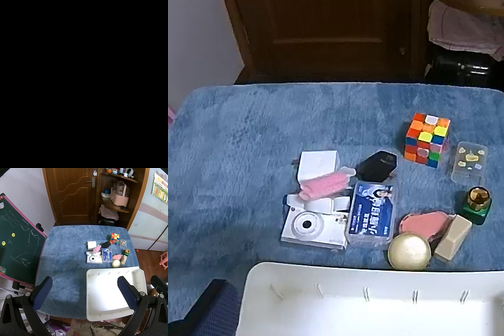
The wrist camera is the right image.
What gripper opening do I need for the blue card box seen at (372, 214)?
About 5.5cm
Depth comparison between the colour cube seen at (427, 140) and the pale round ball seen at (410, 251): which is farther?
The colour cube
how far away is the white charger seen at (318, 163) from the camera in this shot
About 52.3cm
